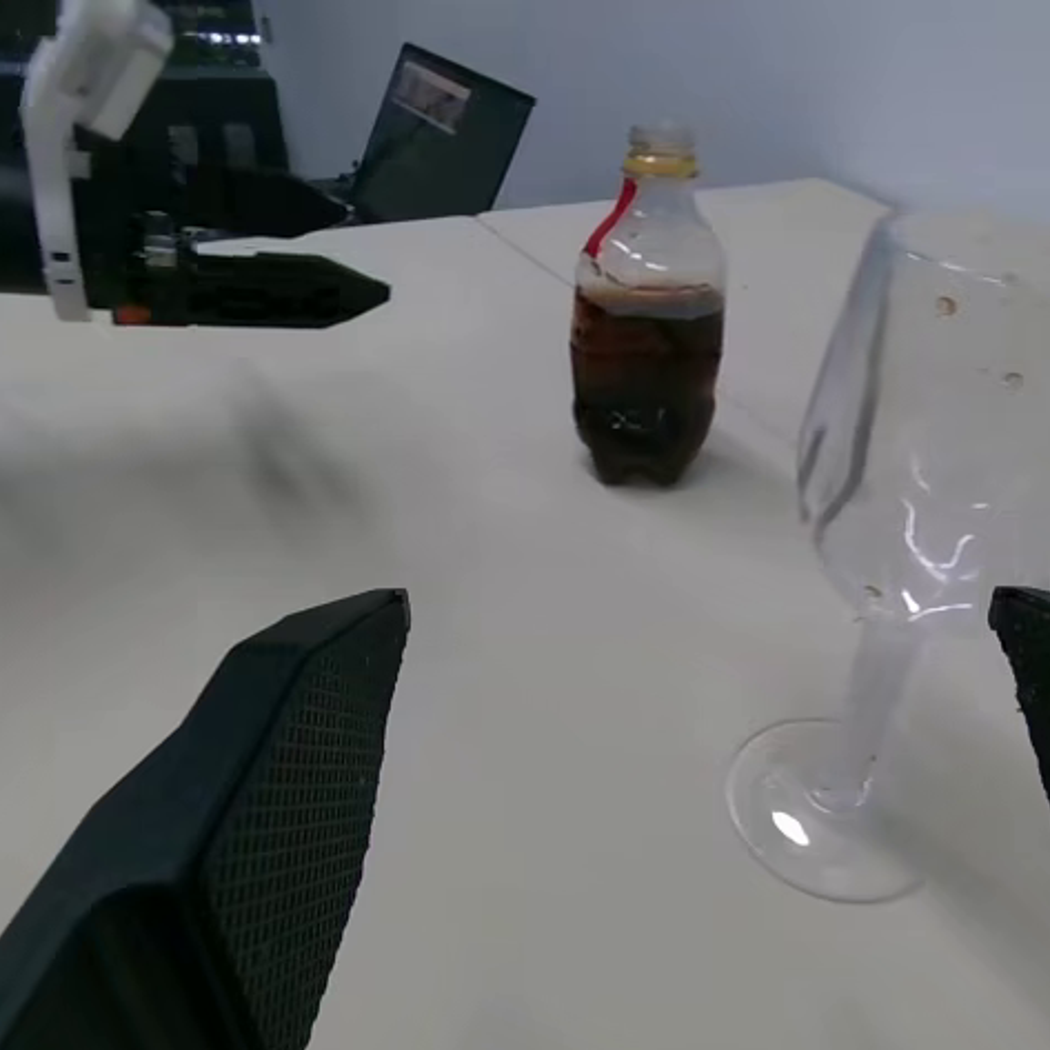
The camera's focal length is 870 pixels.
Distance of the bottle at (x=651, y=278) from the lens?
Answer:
About 14.0 in.
